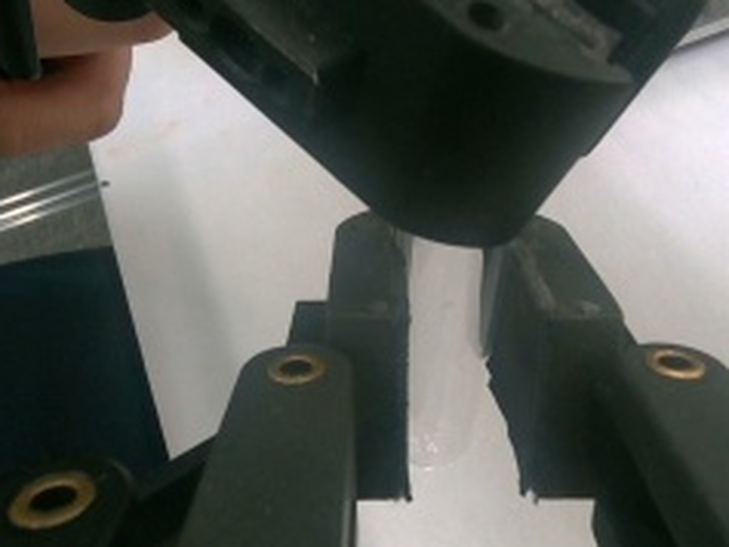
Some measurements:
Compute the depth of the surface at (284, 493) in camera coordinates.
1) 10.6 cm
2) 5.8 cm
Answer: 2)
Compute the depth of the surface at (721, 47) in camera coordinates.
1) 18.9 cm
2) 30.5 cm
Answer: 2)
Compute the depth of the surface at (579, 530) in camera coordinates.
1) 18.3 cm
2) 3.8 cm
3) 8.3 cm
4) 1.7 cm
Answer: 1)
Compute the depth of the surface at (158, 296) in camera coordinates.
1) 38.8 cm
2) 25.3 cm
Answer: 2)
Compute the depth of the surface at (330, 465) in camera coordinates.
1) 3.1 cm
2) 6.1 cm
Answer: 2)
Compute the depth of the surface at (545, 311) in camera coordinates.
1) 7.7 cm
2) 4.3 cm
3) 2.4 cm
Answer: 1)
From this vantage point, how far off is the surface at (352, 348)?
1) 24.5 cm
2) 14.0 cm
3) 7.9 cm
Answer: 3)
